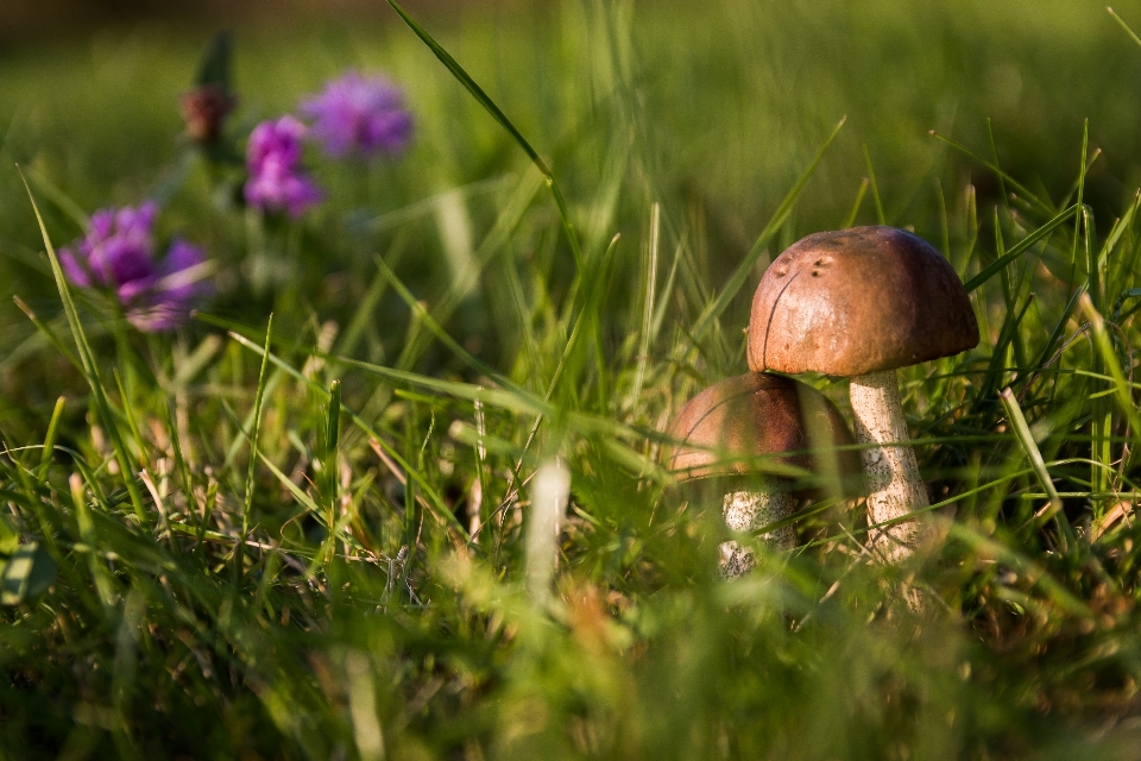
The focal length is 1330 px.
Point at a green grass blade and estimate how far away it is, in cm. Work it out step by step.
Location: (92, 366)
Endpoints: (20, 170), (145, 523)
Size in the image = sqrt((145 - 20)**2 + (523 - 170)**2) = 374 px
Real size ~ 8.6 cm
Distance from the camera = focal length * real size / size in the image = 1330 * 8.6 / 374 = 30.6 cm
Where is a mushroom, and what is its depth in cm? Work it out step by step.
Location: (865, 343)
Endpoints: (839, 231), (908, 552)
Size in the image = sqrt((908 - 839)**2 + (552 - 231)**2) = 328 px
Real size ~ 7.1 cm
Distance from the camera = focal length * real size / size in the image = 1330 * 7.1 / 328 = 28.8 cm
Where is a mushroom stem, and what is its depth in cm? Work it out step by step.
Location: (887, 463)
Endpoints: (872, 372), (901, 558)
Size in the image = sqrt((901 - 872)**2 + (558 - 372)**2) = 188 px
Real size ~ 4.3 cm
Distance from the camera = focal length * real size / size in the image = 1330 * 4.3 / 188 = 30.4 cm
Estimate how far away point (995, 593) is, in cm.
27.6
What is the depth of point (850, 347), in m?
0.285
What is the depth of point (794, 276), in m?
0.294
